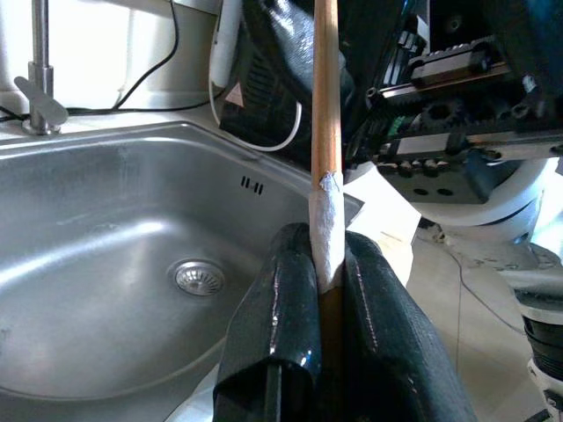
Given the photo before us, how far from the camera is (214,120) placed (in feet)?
2.339

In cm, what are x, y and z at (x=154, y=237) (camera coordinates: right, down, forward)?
(-23.5, 4.4, 62.8)

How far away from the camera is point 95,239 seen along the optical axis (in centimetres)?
55.3

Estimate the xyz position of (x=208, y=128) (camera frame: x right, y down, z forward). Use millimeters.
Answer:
(-147, -159, 669)

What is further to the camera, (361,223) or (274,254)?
(361,223)

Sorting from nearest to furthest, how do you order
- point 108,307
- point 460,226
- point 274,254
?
1. point 274,254
2. point 460,226
3. point 108,307

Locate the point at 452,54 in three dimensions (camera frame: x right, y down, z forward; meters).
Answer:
(0.058, -0.055, 0.122)

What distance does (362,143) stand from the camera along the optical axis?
0.477 feet

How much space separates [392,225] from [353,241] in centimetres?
46.3

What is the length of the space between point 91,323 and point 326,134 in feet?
1.594

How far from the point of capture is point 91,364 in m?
0.420

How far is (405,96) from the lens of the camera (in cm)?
13.5

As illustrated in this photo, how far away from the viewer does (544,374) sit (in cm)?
25.4

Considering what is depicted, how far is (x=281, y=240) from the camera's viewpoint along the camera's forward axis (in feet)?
0.269

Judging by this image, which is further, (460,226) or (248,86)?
(248,86)

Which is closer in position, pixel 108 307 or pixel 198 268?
pixel 108 307

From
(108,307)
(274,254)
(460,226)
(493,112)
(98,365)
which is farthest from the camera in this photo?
(108,307)

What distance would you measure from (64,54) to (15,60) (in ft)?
0.210

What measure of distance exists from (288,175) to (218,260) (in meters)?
0.196

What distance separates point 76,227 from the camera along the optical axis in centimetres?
51.8

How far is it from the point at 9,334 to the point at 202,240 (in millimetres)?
308

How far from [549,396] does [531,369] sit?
0.79 inches

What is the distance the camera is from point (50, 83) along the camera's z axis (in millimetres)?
438
